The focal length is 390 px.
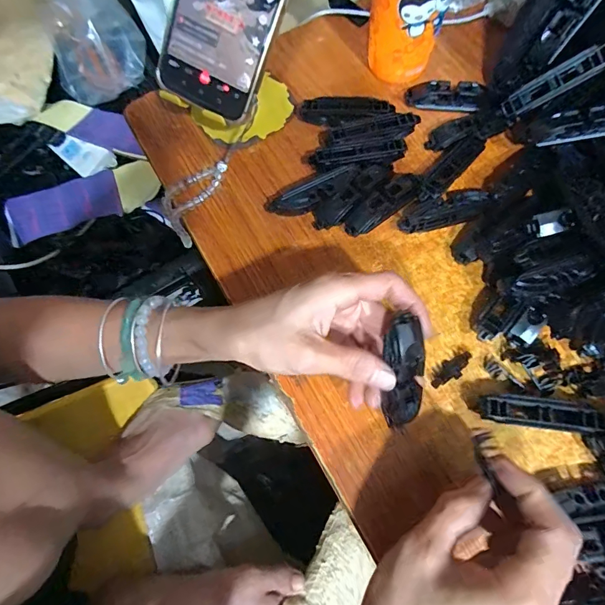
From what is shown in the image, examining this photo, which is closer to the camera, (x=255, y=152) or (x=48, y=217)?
(x=255, y=152)

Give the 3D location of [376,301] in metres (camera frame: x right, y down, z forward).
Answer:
(0.046, -0.001, 0.239)

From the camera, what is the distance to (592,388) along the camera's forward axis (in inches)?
10.43

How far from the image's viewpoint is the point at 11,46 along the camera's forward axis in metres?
0.779

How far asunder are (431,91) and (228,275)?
0.807 ft

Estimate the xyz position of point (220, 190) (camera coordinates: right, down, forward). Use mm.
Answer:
(-71, -96, 333)

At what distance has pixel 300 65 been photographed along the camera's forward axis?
393 mm

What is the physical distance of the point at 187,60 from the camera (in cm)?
29.2

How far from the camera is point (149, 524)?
16.72 inches

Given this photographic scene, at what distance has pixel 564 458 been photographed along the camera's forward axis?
0.258 m

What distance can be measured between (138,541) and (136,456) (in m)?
0.094

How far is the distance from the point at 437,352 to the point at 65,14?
94.1cm

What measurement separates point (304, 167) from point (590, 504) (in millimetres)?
315

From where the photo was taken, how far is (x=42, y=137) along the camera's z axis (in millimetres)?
751

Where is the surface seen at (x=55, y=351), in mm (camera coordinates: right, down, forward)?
(-179, 36, 278)

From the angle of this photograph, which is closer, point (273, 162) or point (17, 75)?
point (273, 162)

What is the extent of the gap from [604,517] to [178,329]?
281 millimetres

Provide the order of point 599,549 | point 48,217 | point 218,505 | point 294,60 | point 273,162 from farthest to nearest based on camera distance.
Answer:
point 48,217 > point 218,505 > point 294,60 > point 273,162 > point 599,549

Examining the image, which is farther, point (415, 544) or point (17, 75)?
point (17, 75)

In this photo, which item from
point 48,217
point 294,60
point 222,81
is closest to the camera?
point 222,81

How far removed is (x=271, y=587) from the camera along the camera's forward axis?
40.4 centimetres

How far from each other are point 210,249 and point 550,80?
304 mm

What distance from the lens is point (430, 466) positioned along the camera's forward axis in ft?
0.838
